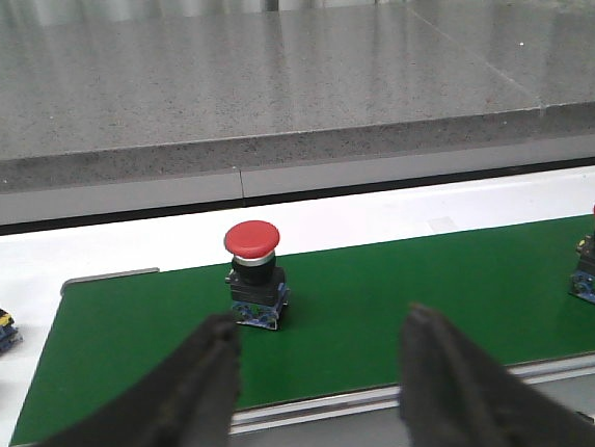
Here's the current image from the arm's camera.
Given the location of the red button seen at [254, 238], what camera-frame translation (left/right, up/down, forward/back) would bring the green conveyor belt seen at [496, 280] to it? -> left 184 mm, up 35 mm and back 69 mm
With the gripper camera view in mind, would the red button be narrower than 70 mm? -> yes
